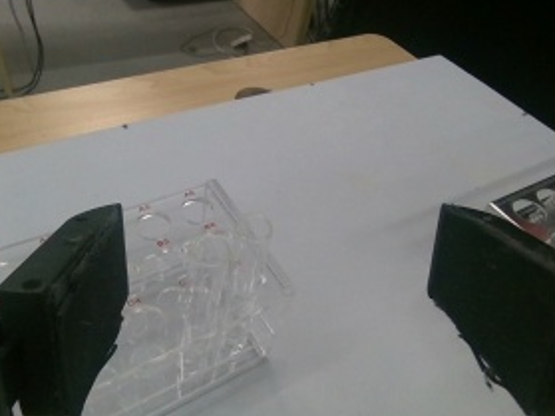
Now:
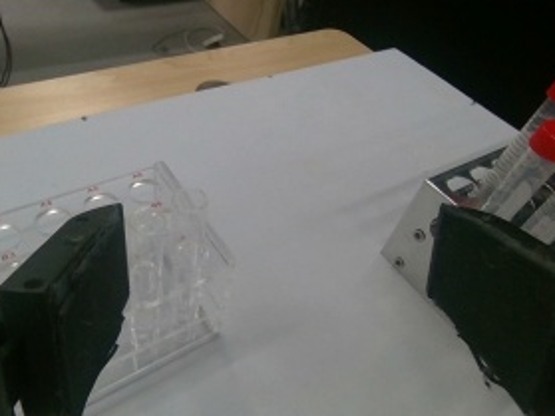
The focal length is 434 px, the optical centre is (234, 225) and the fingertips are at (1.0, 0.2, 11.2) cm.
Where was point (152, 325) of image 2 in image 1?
[201, 351]
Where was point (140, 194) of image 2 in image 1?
[192, 213]
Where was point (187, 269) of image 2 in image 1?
[243, 296]
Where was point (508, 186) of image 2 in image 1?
out of view
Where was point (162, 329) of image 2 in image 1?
[210, 355]
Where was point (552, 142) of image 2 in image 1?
out of view
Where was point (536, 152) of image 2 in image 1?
out of view
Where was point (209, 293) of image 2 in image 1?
[261, 319]
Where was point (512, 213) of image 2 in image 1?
out of view
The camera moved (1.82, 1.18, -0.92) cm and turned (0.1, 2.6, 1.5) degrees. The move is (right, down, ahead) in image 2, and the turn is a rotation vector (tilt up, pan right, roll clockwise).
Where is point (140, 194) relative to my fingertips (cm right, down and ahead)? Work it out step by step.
Match in image 1: (192, 213)
Lens distortion: small
Corrected for the turn = (192, 213) rotated by (-0.1, -2.6, -1.5) degrees = (172, 215)
Disparity in x = 172 - 140 = 32 px
Pixels from centre = 172 - 234 = -62 px
Depth = (focal length * move right - pixels from centre * move ahead) / disparity = (434 * 1.82 - (-62) * (-0.92)) / 32 = (789.88 - 57.04) / 32 = 732.84 / 32 = 22.9 cm
Right of the camera = (x - centre x) * depth / focal length = (140 - 234) * 22.9 / 434 = -5.0 cm
Down from the camera = (y - centre y) * depth / focal length = (194 - 225) * 22.9 / 434 = -1.6 cm
Offset = (right, down, depth) - fingertips = (-5.0, -1.6, 22.9) - (1.0, 0.2, 11.2) = (-6.0, -1.8, 11.7) cm
Between the fingers? no
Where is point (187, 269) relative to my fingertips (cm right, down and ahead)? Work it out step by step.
Match in image 1: (243, 296)
Lens distortion: small
Corrected for the turn = (243, 296) rotated by (-0.1, -2.6, -1.5) degrees = (225, 297)
Disparity in x = 225 - 187 = 38 px
Pixels from centre = 225 - 234 = -9 px
Depth = (focal length * move right - pixels from centre * move ahead) / disparity = (434 * 1.82 - (-9) * (-0.92)) / 38 = (789.88 - 8.28) / 38 = 781.6 / 38 = 20.6 cm
Right of the camera = (x - centre x) * depth / focal length = (187 - 234) * 20.6 / 434 = -2.2 cm
Down from the camera = (y - centre y) * depth / focal length = (269 - 225) * 20.6 / 434 = 2.1 cm
Offset = (right, down, depth) - fingertips = (-2.2, 2.1, 20.6) - (1.0, 0.2, 11.2) = (-3.2, 1.9, 9.4) cm
Between the fingers? no
